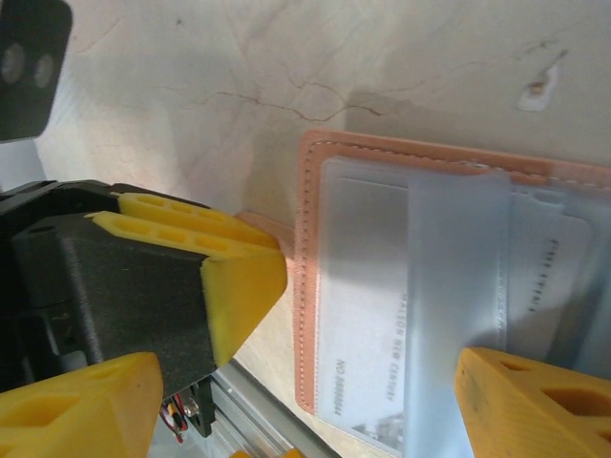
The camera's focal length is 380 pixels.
1. Compute the depth of point <109, 435> in camera coordinates. I need it in millimeters. Leave out the unit.
72
2. How far off is point <319, 225> from whoever took this picture? I need it in millimeters. Leave out the unit.
104
3. Calculate the distance from point <109, 435> to point <484, 260>. I need it in millimeters. Leave out the unit.
83
4. Is point <484, 260> or is point <223, 271> the farther one from the camera?
point <223, 271>
5. If you stretched a string from point <53, 235> straight to point <328, 32>, how long would it be? I need it in millimeters. Leave out the unit.
91
